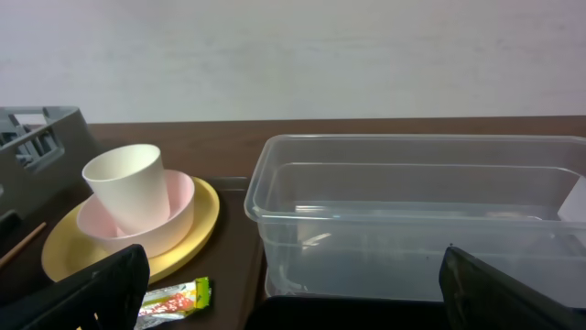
**Scanning sideways across the image, starting from which edge, right or left, would the yellow plate at (71, 252) turn up later?**
right

**Which direction of camera yaw, right or left, would take the white cup farther from the middle of the image?**
right

**If this photo were cropped to just its left half, would most of the white cup survive the crop?**
yes

**Which vertical line of a 3x3 composition grid lies closer to the yellow plate at (71, 252): left or right?**
left

